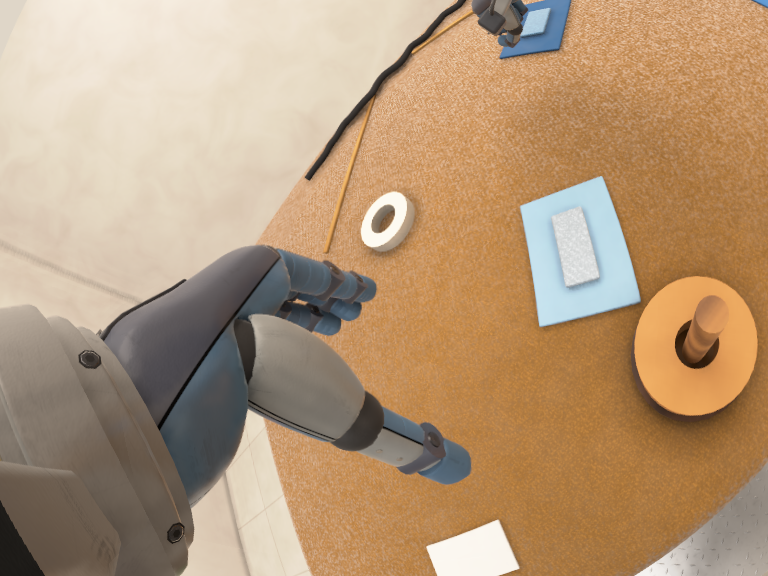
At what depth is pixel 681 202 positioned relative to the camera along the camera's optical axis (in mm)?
233

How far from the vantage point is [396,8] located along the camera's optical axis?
2088 millimetres

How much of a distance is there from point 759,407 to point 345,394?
305mm

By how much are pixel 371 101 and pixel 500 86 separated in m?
0.341

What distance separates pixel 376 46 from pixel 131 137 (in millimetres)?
1968

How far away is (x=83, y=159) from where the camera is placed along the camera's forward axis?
1.804 meters

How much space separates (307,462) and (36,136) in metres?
2.998

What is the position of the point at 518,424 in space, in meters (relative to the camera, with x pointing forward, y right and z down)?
(0.287, 0.123, 0.125)

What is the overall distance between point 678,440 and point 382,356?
1.118 ft

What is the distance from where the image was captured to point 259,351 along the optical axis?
0.245 ft

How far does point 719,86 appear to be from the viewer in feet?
0.683

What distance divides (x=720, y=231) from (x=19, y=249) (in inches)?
150.94

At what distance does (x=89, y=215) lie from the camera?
2065 millimetres

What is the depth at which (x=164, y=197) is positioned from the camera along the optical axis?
231.2 centimetres

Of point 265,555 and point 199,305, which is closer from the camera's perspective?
point 199,305

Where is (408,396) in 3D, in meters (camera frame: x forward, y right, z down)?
(0.385, 0.028, 0.124)

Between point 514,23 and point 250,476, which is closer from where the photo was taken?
point 514,23

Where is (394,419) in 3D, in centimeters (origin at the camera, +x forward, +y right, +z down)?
(9.9, 0.3, 3.9)

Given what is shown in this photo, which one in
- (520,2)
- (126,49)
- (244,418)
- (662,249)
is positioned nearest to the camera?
(244,418)

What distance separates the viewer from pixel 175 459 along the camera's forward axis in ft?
0.159

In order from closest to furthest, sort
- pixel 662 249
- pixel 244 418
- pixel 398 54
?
pixel 244 418, pixel 662 249, pixel 398 54

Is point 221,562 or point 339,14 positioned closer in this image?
point 221,562

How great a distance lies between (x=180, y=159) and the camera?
2.200 m
